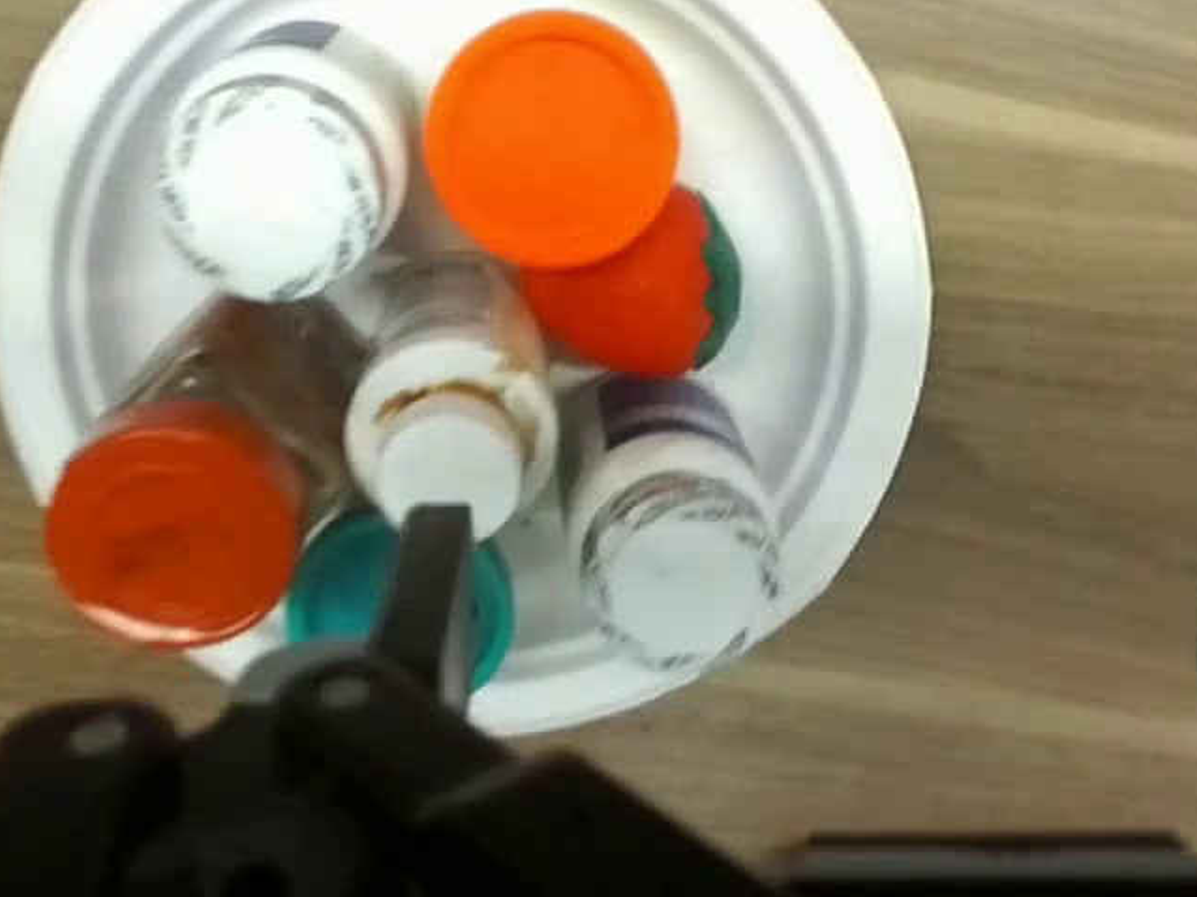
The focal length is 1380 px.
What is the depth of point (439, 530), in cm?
14.6
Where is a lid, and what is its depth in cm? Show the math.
Location: (550, 137)
Edge pixels: (424, 138), (678, 138)
Span in pixels = 678 - 424 = 254 px
True span ≈ 5.0 cm
Distance = focal length · true span / span in pixels = 1380 · 5.0 / 254 = 27.2 cm
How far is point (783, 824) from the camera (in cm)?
39.5
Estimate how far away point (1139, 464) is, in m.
0.36
